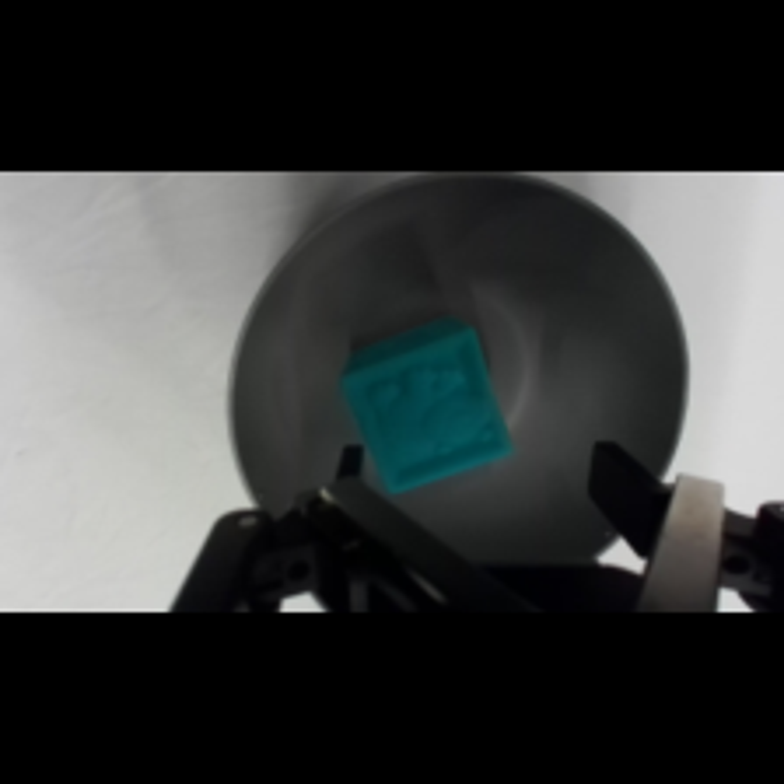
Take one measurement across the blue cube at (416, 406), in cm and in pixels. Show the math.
Physical span ~ 5.8 cm
Edges: (357, 426), (493, 381)
Apparent span = sqrt((493 - 357)**2 + (426 - 381)**2) = 143 px
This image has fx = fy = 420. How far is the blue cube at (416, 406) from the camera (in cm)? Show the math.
Distance = focal length * physical span / apparent span = 420 * 5.8 / 143 = 17.0 cm
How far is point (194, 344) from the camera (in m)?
0.208
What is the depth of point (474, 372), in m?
0.170
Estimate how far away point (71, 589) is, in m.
0.241
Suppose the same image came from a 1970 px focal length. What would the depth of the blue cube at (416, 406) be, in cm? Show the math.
Distance = focal length * physical span / apparent span = 1970 * 5.8 / 143 = 79.9 cm
